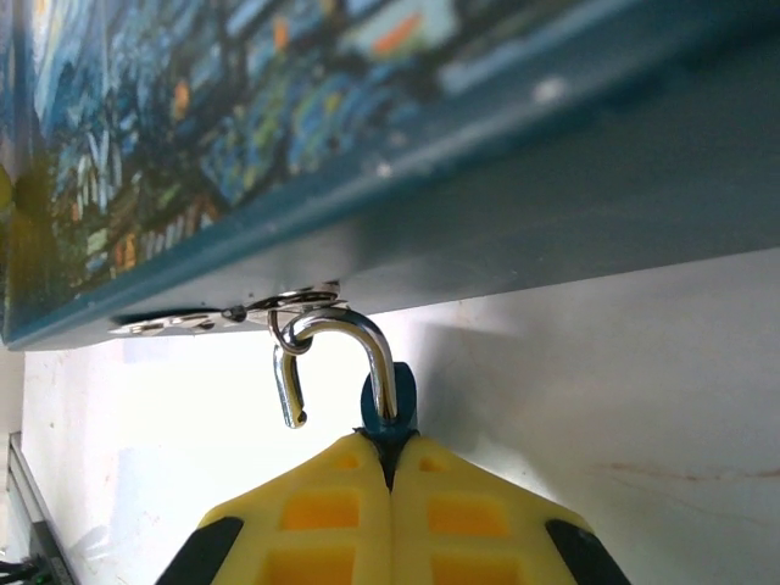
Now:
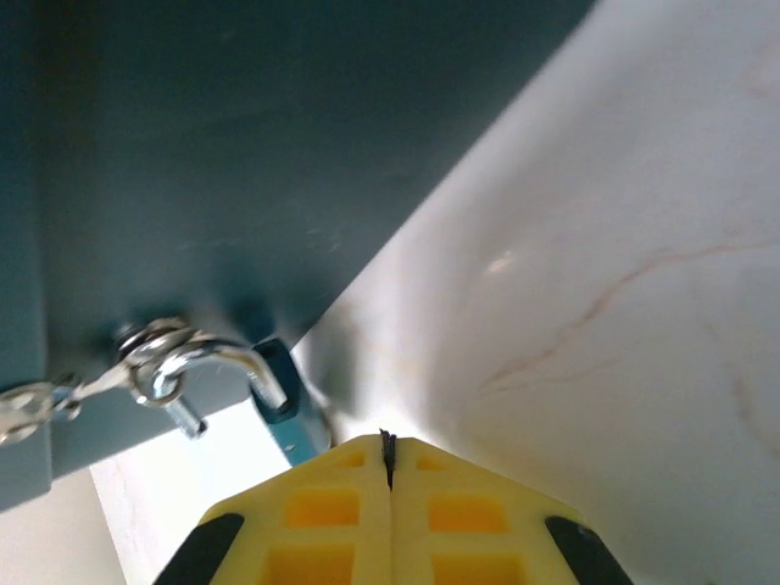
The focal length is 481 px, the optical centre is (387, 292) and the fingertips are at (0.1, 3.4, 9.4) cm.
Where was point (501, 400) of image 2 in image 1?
[610, 487]
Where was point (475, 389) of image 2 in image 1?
[586, 464]
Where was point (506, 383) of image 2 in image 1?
[626, 477]
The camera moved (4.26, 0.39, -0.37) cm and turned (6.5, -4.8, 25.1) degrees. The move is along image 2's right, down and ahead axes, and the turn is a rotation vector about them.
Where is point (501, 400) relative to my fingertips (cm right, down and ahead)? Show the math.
Same point in image 1: (610, 487)
Lens distortion: small
Without the rotation = (610, 487) rotated by (-6.5, 4.8, -25.1) degrees = (752, 428)
Parallax in x = 752 − 501 = 251 px
Pixels from centre = 752 − 387 = 365 px
Depth = (focal length × move right − pixels from centre × move ahead) / parallax = (481 × 4.26 − 365 × (-0.37)) / 251 = (2049.06 − (-135.05)) / 251 = 2184.11 / 251 = 8.7 cm
Right of the camera = (x − centre x) × depth / focal length = (501 − 387) × 8.7 / 481 = 2.1 cm
Down from the camera = (y − centre y) × depth / focal length = (400 − 292) × 8.7 / 481 = 2.0 cm
Offset = (right, down, depth) − fingertips = (2.1, 2.0, 8.7) − (0.1, 3.4, 9.4) = (2.0, -1.4, -0.7) cm
If I closed now, would that point be between the fingertips? maybe
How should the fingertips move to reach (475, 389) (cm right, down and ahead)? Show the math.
Same point in image 1: (586, 464)
Lens distortion: small
Without the rotation = (586, 464) rotated by (-6.5, 4.8, -25.1) degrees = (715, 415)
Parallax in x = 715 − 475 = 240 px
Pixels from centre = 715 − 387 = 328 px
Depth = (focal length × move right − pixels from centre × move ahead) / parallax = (481 × 4.26 − 328 × (-0.37)) / 240 = (2049.06 − (-121.36)) / 240 = 2170.42 / 240 = 9.0 cm
Right of the camera = (x − centre x) × depth / focal length = (475 − 387) × 9.0 / 481 = 1.6 cm
Down from the camera = (y − centre y) × depth / focal length = (389 − 292) × 9.0 / 481 = 1.8 cm
Offset = (right, down, depth) − fingertips = (1.6, 1.8, 9.0) − (0.1, 3.4, 9.4) = (1.5, -1.6, -0.4) cm
If I closed now, would that point be between the fingertips? maybe
